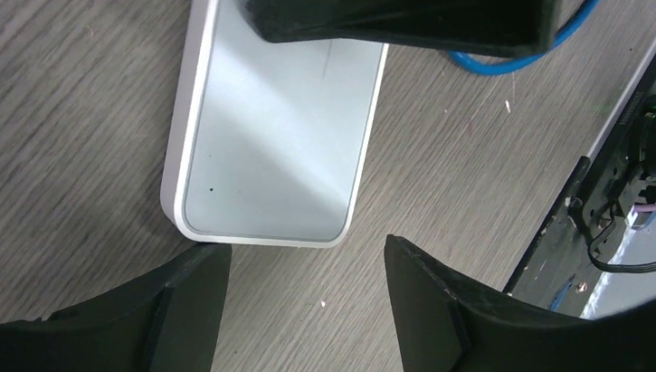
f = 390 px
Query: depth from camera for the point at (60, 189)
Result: About 4.7 inches
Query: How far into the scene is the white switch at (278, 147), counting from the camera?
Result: About 5.2 inches
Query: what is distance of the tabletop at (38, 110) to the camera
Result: About 4.4 inches
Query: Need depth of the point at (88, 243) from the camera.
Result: About 4.9 inches
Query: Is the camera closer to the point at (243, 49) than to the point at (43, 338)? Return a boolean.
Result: False
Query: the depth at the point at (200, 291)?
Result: About 4.3 inches
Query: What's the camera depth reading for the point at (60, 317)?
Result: About 2.7 inches
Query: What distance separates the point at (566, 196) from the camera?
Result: About 11.5 inches
